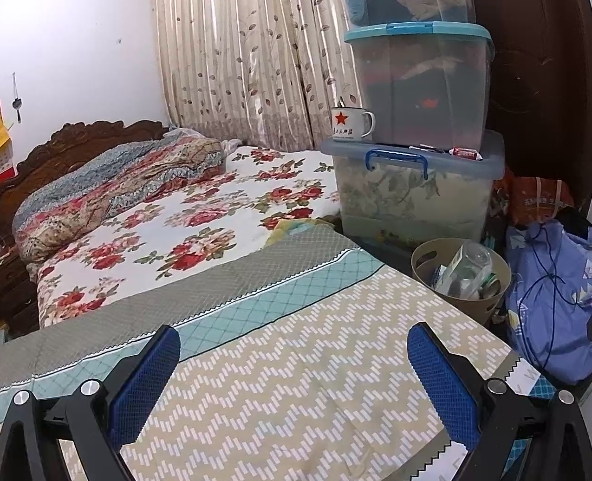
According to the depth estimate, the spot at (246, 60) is 148.4 centimeters from the camera.
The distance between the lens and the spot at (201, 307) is 47.4 centimeters.
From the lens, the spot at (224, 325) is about 42.3 centimeters away.
